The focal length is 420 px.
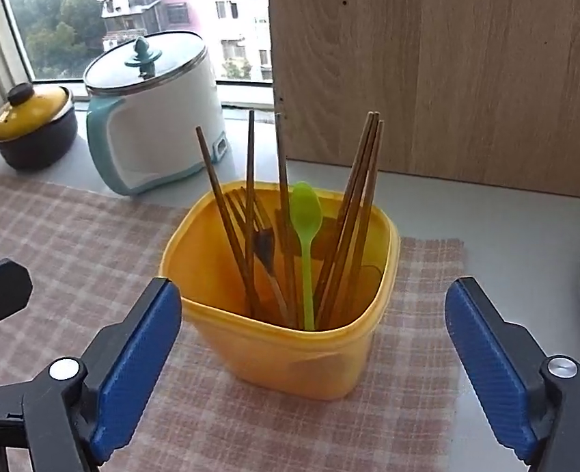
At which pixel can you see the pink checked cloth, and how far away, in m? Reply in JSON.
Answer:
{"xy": [253, 469], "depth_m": 0.296}

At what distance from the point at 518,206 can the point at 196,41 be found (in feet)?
1.481

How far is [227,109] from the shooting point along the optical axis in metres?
0.643

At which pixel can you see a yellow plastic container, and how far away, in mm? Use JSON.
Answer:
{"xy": [280, 353], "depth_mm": 247}

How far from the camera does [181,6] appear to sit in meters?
0.573

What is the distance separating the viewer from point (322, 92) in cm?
46.9

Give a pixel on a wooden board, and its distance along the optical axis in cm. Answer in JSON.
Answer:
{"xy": [492, 4], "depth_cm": 34.1}

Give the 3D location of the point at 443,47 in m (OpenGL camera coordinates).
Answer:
(0.162, 0.194, -0.389)

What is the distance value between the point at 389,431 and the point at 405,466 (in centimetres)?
3.3

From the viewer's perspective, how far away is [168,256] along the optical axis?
27.0 cm

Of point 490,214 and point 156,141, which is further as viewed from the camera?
point 156,141

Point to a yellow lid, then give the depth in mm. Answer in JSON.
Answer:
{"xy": [31, 127], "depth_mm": 536}

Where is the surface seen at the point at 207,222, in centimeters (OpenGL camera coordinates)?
(-6.1, 0.9, -30.7)

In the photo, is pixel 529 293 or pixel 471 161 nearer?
pixel 529 293

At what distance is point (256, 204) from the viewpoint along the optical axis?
1.020 ft

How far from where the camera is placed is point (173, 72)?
43.4 cm

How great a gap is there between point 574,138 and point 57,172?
722 mm

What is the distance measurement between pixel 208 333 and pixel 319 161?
324mm

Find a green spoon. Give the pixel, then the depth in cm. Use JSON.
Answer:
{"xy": [304, 223], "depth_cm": 29.8}

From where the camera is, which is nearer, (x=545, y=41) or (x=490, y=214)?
(x=545, y=41)

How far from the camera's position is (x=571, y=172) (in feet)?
1.387

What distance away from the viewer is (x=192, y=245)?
0.295 m
